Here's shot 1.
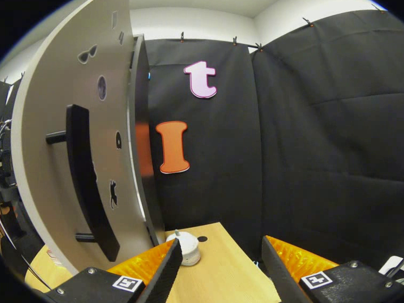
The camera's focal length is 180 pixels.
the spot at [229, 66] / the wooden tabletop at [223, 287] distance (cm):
141
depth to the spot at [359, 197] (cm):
43
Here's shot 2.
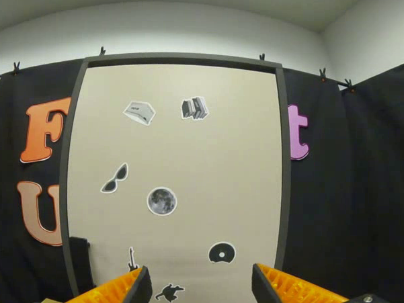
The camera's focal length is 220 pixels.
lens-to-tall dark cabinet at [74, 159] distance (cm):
33
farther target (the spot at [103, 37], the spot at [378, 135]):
spot at [103, 37]
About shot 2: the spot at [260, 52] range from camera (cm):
157
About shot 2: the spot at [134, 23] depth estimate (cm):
138
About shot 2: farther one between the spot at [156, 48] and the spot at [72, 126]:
spot at [156, 48]
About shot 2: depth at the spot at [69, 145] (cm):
33
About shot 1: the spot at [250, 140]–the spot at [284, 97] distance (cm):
39
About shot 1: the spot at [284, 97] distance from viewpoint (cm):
91
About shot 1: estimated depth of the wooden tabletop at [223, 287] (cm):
40
